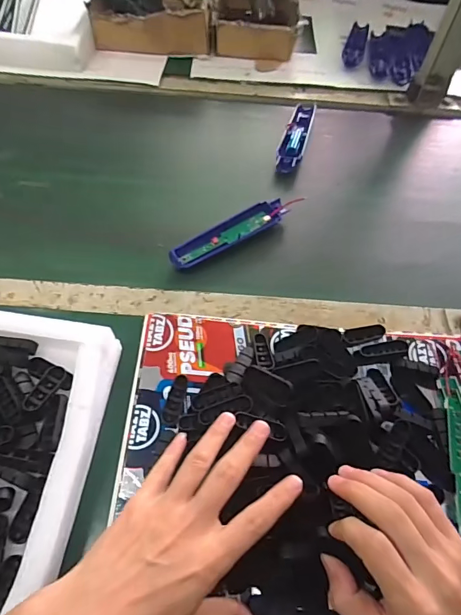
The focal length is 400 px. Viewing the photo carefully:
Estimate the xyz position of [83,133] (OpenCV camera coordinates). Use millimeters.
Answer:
(-236, -279, 649)

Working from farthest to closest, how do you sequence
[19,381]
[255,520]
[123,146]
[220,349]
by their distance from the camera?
1. [123,146]
2. [220,349]
3. [19,381]
4. [255,520]

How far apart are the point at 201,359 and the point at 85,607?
22.3 cm

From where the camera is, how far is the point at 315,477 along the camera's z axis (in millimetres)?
319

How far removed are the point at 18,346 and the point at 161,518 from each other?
21.7 centimetres

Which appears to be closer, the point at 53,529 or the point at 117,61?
the point at 53,529

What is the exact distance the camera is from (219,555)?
26.0cm

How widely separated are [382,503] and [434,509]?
4.7 centimetres

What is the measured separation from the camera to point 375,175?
27.43 inches

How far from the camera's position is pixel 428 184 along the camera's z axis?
2.121 feet

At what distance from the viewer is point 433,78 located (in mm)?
672

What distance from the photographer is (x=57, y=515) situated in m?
0.303

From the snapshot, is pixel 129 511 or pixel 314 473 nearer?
pixel 129 511

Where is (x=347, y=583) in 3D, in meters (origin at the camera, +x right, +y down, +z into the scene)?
(0.081, 0.190, 0.279)

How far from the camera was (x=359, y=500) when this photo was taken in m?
0.283

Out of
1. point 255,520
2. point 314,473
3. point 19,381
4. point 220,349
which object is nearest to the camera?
point 255,520

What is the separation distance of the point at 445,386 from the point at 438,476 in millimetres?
88

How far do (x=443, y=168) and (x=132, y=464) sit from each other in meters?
0.634

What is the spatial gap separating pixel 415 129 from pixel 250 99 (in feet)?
0.979

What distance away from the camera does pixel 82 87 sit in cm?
68.9

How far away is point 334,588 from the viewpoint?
0.925ft

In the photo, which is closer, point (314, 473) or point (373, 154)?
point (314, 473)

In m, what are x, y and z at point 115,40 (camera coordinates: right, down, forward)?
(-0.207, -0.479, 0.726)
